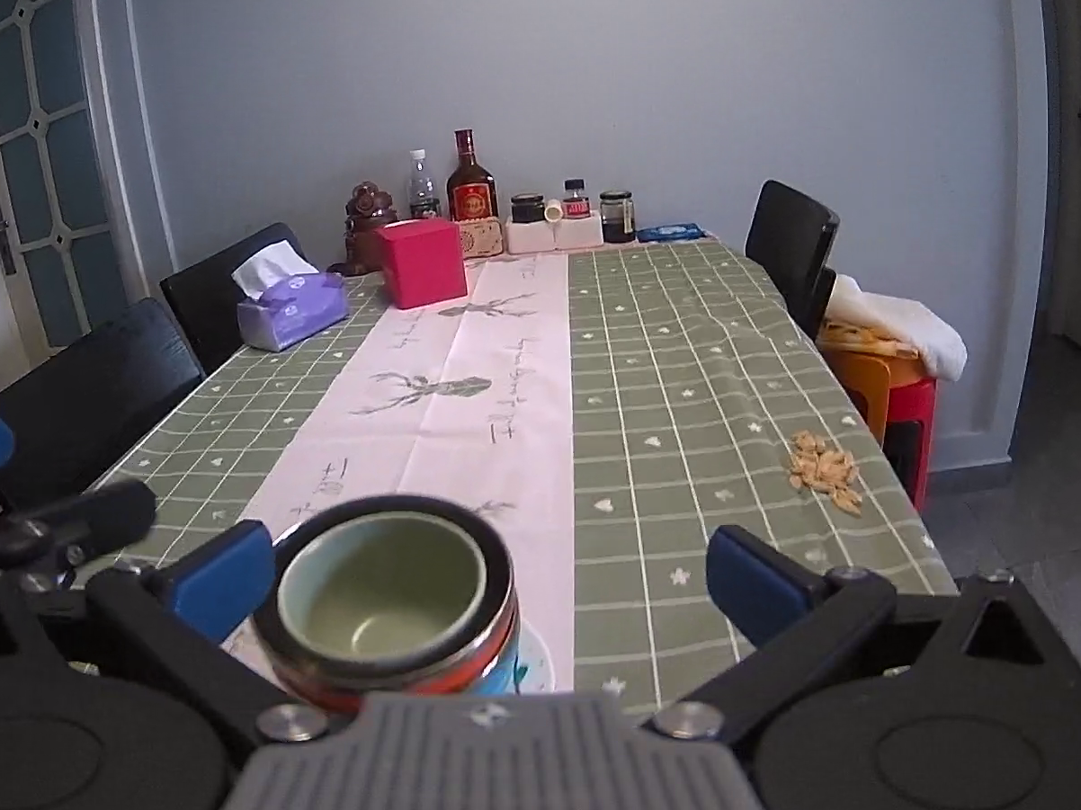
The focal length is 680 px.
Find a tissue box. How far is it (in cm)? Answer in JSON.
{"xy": [420, 255], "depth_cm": 105.9}
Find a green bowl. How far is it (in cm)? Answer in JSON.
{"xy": [379, 588], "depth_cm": 33.2}
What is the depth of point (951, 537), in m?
1.341
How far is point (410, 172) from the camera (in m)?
1.383
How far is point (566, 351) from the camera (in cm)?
83.8
